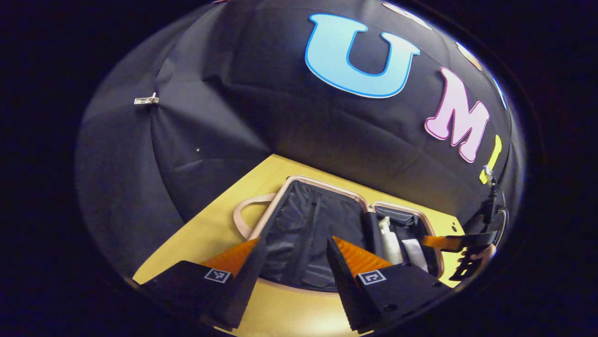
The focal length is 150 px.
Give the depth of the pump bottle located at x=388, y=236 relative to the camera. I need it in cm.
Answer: approximately 30.1 centimeters
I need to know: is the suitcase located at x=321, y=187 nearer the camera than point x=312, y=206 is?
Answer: no
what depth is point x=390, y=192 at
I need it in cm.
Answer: approximately 52.7 centimeters
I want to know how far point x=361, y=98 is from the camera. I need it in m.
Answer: approximately 0.332 meters
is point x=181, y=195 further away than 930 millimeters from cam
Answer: no
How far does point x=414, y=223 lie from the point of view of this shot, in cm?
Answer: approximately 35.0 centimeters
